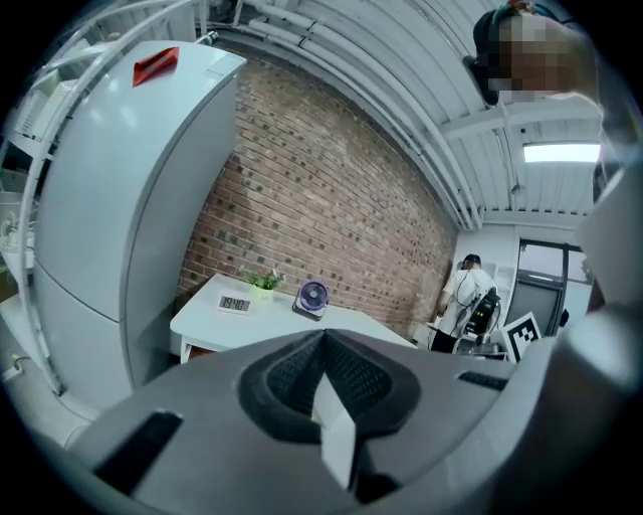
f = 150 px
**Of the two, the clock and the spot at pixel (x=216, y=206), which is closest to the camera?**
The clock.

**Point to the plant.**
(x=264, y=284)

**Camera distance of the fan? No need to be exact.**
Close to 737 mm.

